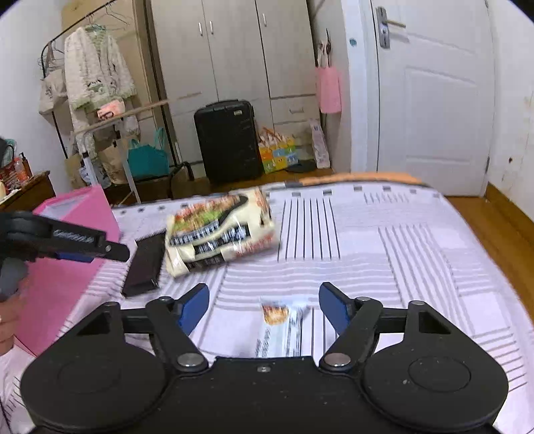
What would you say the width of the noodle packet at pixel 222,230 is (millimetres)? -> 139 millimetres.
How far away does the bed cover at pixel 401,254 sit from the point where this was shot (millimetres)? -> 262 millimetres.
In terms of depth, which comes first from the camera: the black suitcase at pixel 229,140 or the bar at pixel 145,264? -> The bar.
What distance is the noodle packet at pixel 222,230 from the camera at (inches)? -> 11.6 inches.
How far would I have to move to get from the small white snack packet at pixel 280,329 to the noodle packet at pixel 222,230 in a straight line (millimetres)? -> 138 millimetres.
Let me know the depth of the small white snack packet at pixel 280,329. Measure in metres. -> 0.211 metres.
